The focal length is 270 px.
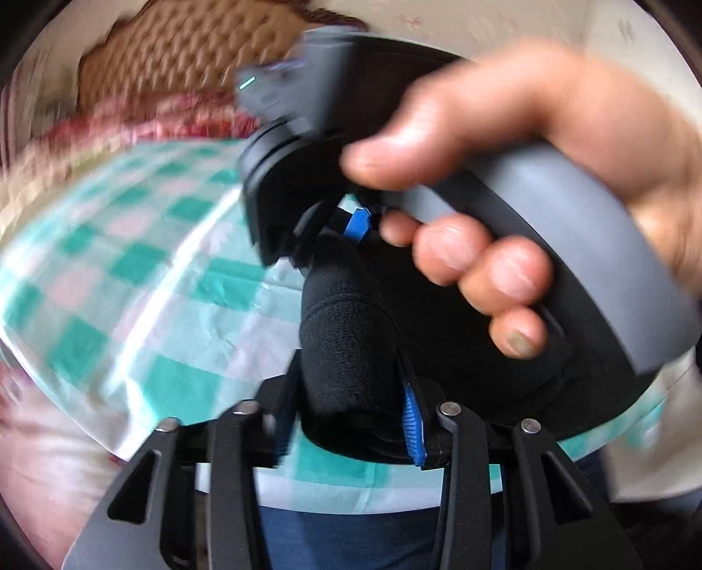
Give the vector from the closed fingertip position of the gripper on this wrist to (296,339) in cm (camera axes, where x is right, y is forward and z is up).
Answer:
(-4.1, 6.3, -0.1)

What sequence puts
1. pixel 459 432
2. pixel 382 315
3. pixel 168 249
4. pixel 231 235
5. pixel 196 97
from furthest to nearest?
pixel 196 97 → pixel 231 235 → pixel 168 249 → pixel 382 315 → pixel 459 432

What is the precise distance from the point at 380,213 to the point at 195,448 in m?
0.109

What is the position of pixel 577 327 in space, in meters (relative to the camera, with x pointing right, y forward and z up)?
(0.060, 0.053, -0.010)

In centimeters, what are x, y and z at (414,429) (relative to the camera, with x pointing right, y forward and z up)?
(2.0, 7.7, -4.4)

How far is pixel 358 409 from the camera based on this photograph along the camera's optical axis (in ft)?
0.288

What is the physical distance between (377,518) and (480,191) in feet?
0.614

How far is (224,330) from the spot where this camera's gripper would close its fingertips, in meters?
0.108

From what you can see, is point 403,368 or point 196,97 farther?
point 196,97

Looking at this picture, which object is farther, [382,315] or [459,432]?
[382,315]

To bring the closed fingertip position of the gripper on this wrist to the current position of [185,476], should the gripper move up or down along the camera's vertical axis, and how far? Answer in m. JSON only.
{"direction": "down", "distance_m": 0.020}

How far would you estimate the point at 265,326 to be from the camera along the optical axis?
19.5cm

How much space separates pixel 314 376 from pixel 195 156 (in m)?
0.523

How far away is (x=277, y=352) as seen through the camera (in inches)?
7.16

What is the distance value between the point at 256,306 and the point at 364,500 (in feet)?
0.534

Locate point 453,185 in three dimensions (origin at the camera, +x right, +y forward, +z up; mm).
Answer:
(30, 71, 31)

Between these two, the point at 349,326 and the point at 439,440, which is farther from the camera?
the point at 349,326

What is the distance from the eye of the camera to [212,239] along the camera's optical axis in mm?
253

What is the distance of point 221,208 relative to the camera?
0.301 metres

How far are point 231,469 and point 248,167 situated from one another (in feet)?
0.298

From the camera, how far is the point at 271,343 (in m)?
0.186

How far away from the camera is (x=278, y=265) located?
9.63 inches

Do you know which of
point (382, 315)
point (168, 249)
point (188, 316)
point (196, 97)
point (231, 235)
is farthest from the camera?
point (196, 97)

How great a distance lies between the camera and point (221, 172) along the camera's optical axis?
38.1 cm

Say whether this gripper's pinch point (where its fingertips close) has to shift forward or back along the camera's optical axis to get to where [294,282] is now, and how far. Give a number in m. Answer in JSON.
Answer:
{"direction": "forward", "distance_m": 0.104}

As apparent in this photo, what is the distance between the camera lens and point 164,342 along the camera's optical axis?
0.527 ft

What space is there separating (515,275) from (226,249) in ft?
0.831
